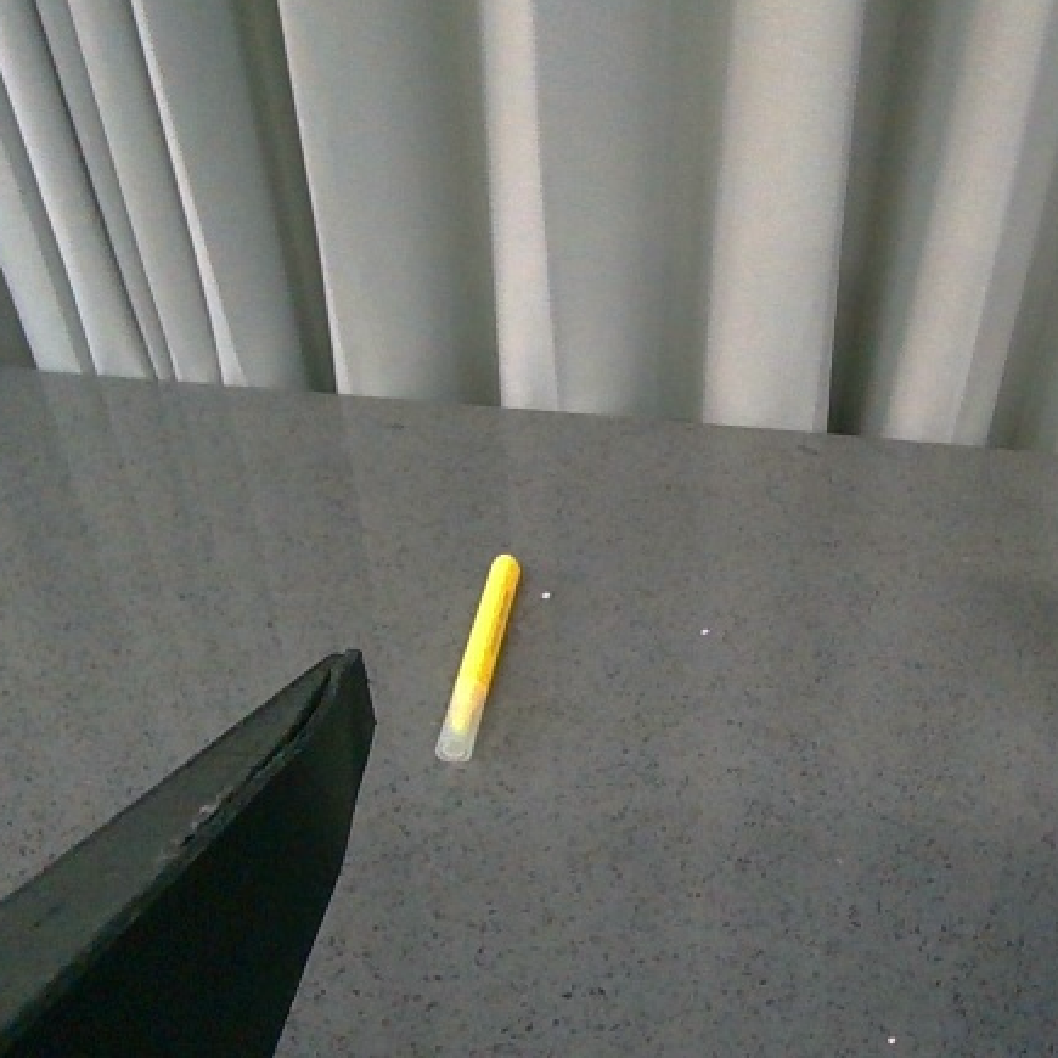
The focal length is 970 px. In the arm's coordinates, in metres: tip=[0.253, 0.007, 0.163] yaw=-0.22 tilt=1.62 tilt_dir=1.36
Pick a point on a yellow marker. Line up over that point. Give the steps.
Yellow marker: at (456, 743)
Spot straight below the gripper: below the image
Error right in the image ~ -0.092 m
Error up in the image ~ 0.240 m
Image right, in the arm's axes = (cos(yaw), sin(yaw)) = (cos(-0.22), sin(-0.22)) = (0.976, -0.218)
Image up, in the arm's axes = (-sin(yaw), cos(yaw)) = (0.218, 0.976)
Move = error right * image right + error up * image up = -0.092 * (0.976, -0.218) + 0.240 * (0.218, 0.976) = (-0.037, 0.254) m
Goal = tip + move = (0.253, 0.007) + (-0.037, 0.254) = (0.216, 0.261) m
Length of the move = sqrt((-0.037)**2 + 0.254**2) = 0.257 m
Lined up before the move (within 0.02 m)? 0.257 >= 0.02, so no
